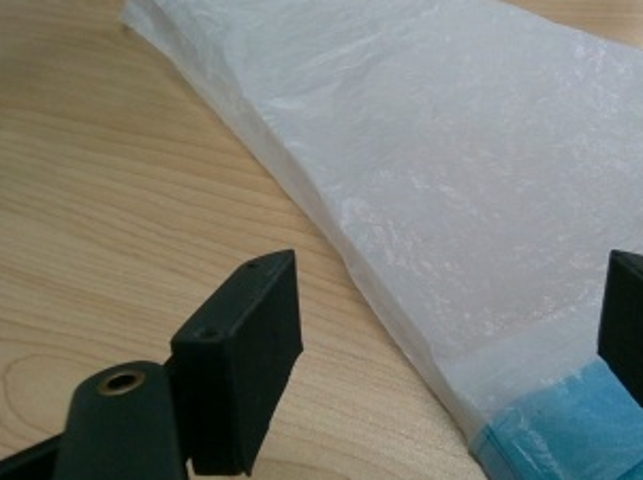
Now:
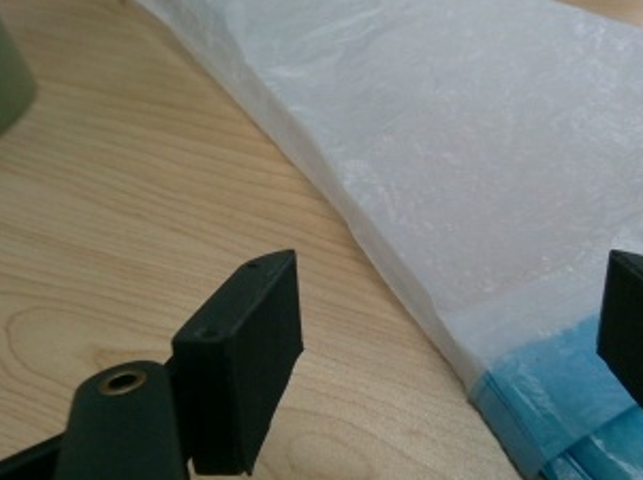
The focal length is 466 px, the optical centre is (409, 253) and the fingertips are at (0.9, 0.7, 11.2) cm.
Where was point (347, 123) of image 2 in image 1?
[345, 158]
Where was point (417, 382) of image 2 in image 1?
[417, 434]
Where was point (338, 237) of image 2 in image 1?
[336, 277]
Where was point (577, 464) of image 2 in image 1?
out of view
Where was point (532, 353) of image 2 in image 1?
[534, 404]
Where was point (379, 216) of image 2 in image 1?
[376, 258]
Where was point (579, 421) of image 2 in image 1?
out of view
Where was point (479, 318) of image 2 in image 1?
[479, 366]
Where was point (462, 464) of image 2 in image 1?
out of view
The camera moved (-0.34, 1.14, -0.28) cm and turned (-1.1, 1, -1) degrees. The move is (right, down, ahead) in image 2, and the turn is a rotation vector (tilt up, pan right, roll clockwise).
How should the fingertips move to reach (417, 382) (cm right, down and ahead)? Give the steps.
In image 1: (417, 434)
Lens distortion: small
Without the rotation = (417, 434) rotated by (1.1, -1, 1) degrees = (406, 424)
Shift in y = 424 - 382 = 42 px
Pixels from centre = 424 - 253 = 171 px
Depth = (focal length · move down - pixels from centre · move ahead) / shift = (466 · 1.14 - 171 · (-0.28)) / 42 = (531.24 - (-47.88)) / 42 = 579.12 / 42 = 13.8 cm
Right of the camera = (x - centre x) · depth / focal length = (417 - 409) · 13.8 / 466 = 0.2 cm
Down from the camera = (y - centre y) · depth / focal length = (382 - 253) · 13.8 / 466 = 3.8 cm
From the fingertips = (right, down, depth) - fingertips = (0.2, 3.8, 13.8) - (0.9, 0.7, 11.2) = (-0.7, 3.1, 2.6) cm
Between the fingers? no
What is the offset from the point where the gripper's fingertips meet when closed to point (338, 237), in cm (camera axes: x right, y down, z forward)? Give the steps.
In image 1: (336, 277)
Lens distortion: small
Without the rotation = (336, 277) rotated by (1.1, -1, 1) degrees = (327, 267)
Shift in y = 267 - 237 = 30 px
Pixels from centre = 267 - 253 = 14 px
Depth = (focal length · move down - pixels from centre · move ahead) / shift = (466 · 1.14 - 14 · (-0.28)) / 30 = (531.24 - (-3.92)) / 30 = 535.16 / 30 = 17.8 cm
Right of the camera = (x - centre x) · depth / focal length = (338 - 409) · 17.8 / 466 = -2.7 cm
Down from the camera = (y - centre y) · depth / focal length = (237 - 253) · 17.8 / 466 = -0.6 cm
From the fingertips = (right, down, depth) - fingertips = (-2.7, -0.6, 17.8) - (0.9, 0.7, 11.2) = (-3.6, -1.3, 6.6) cm
Between the fingers? no
